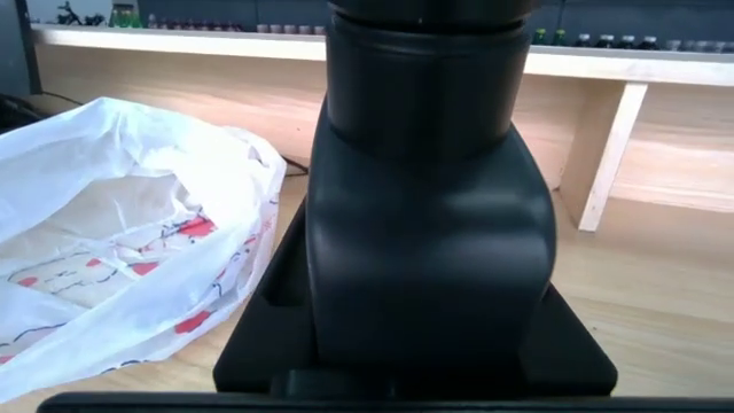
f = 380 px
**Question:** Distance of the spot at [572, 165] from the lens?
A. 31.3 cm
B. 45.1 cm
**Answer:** B. 45.1 cm

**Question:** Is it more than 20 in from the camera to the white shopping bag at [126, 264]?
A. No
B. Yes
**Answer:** A. No

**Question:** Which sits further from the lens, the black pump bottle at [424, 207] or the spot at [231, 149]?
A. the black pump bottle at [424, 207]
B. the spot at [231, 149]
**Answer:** B. the spot at [231, 149]

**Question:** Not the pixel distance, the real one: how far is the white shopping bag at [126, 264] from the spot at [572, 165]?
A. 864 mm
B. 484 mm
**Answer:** B. 484 mm

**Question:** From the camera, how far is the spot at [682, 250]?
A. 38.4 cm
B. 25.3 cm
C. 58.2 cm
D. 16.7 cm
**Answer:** A. 38.4 cm

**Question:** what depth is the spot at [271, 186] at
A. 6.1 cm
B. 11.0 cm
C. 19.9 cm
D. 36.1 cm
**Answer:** D. 36.1 cm

